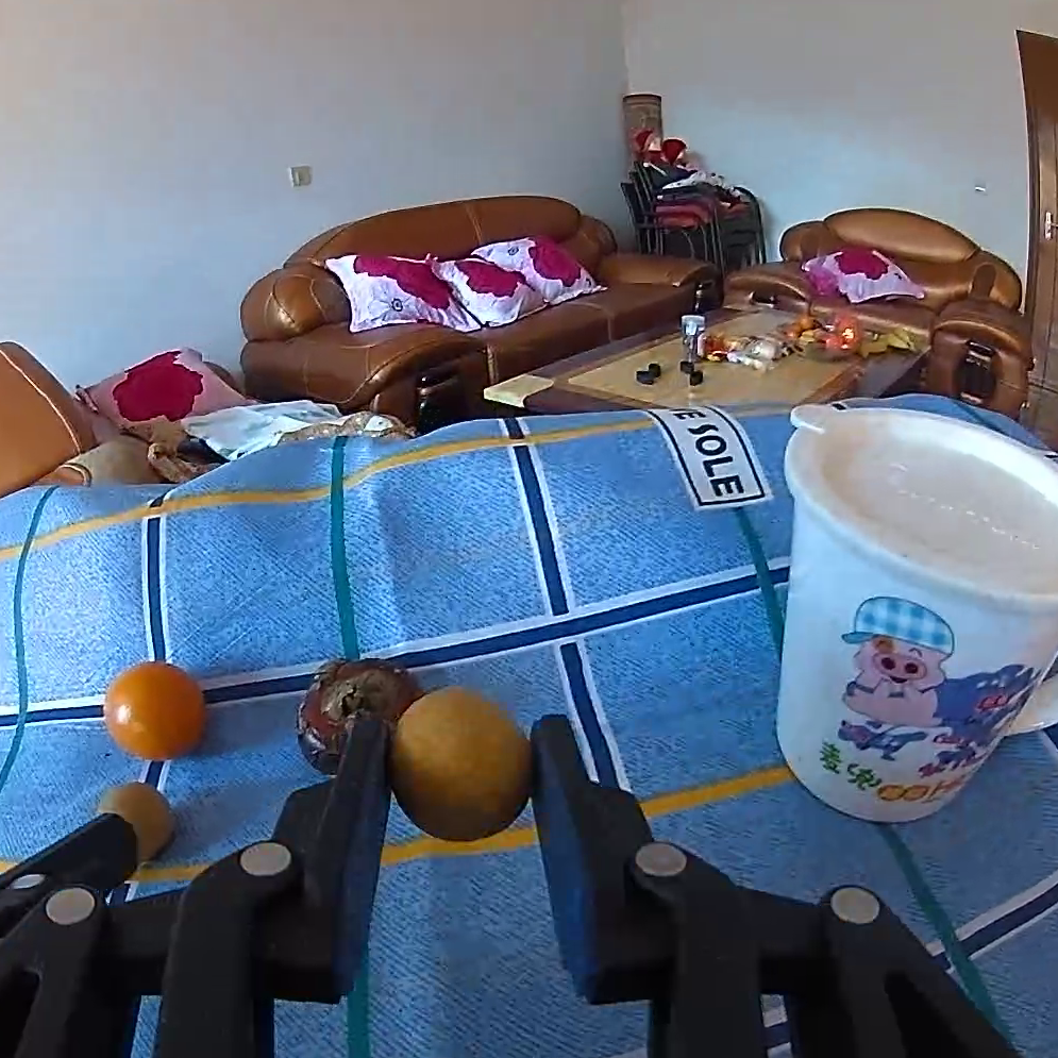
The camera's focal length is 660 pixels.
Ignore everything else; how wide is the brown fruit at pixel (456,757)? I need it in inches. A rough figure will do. 1 inch
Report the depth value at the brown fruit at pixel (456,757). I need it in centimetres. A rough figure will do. 10 centimetres
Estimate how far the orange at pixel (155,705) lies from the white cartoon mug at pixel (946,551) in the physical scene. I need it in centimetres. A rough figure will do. 23 centimetres
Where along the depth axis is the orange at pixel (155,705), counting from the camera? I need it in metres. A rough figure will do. 0.20 metres
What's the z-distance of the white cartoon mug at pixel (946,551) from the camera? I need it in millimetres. 111 millimetres
